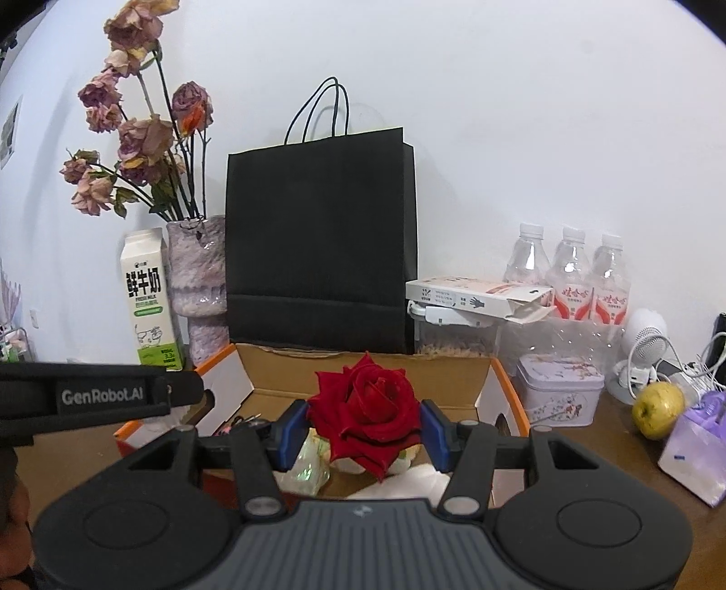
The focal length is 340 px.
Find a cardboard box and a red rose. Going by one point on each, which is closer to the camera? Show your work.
Cardboard box: pixel (512, 302), depth ≈ 31.3 cm
Red rose: pixel (364, 408), depth ≈ 12.7 cm
Compare the depths: 12.7 < 31.3
Closer: red rose
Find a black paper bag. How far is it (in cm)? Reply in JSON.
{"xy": [321, 218], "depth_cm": 37.7}
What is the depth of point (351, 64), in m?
0.399
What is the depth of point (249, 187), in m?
0.395
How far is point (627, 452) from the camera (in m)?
0.268
